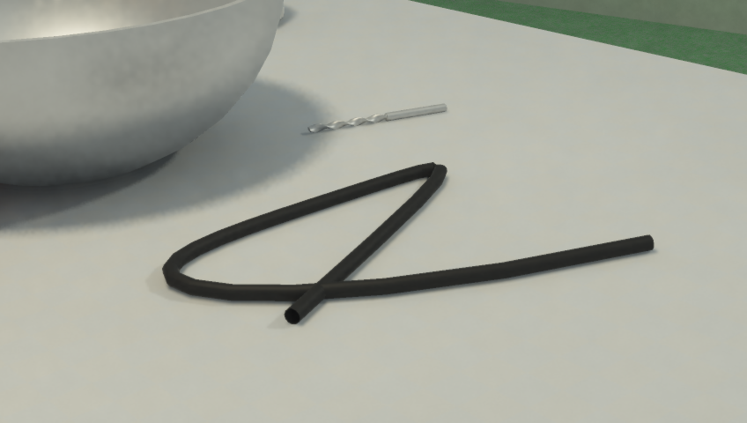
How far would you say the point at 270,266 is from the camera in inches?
15.62

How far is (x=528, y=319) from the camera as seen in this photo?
0.36 m

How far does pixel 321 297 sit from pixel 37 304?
88 millimetres

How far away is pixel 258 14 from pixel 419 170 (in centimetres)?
8.3

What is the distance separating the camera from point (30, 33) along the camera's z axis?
0.56 metres

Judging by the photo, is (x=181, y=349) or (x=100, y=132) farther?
(x=100, y=132)

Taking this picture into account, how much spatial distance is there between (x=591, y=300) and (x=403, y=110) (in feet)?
0.62

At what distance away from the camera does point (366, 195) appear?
45.0cm

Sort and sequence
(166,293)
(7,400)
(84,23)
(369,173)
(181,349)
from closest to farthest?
(7,400), (181,349), (166,293), (369,173), (84,23)

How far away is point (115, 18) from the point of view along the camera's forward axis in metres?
0.57

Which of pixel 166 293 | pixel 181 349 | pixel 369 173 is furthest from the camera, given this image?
pixel 369 173

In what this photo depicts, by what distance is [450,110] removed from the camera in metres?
0.54

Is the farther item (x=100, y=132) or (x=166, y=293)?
(x=100, y=132)

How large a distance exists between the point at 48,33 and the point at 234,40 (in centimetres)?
15.9

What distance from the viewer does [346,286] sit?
37.1 cm

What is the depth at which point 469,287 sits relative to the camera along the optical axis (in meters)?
0.38

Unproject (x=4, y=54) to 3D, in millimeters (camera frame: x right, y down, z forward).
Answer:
(-119, -51, 401)

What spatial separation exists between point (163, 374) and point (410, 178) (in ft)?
0.51

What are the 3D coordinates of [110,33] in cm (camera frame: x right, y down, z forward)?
(-8.6, -5.9, 40.7)

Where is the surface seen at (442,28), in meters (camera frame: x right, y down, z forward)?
(0.038, -0.100, 0.679)

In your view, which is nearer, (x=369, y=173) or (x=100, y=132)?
(x=100, y=132)

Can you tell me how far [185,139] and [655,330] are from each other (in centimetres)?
20.2

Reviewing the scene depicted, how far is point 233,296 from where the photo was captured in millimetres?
372
